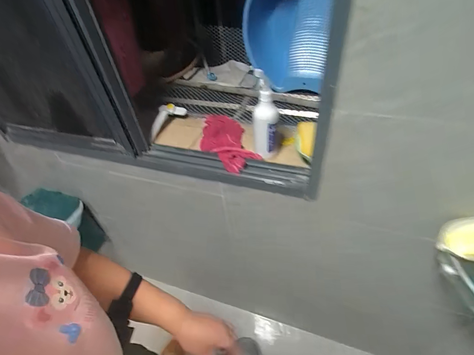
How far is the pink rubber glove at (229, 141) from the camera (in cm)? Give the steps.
Edges: (206, 116), (240, 171)
True span ~ 18.9 cm
Span in the image = sqrt((240 - 206)**2 + (171 - 116)**2) = 65 px
Focal length ~ 270 px
Depth = focal length * true span / span in the image = 270 * 18.9 / 65 = 78.5 cm
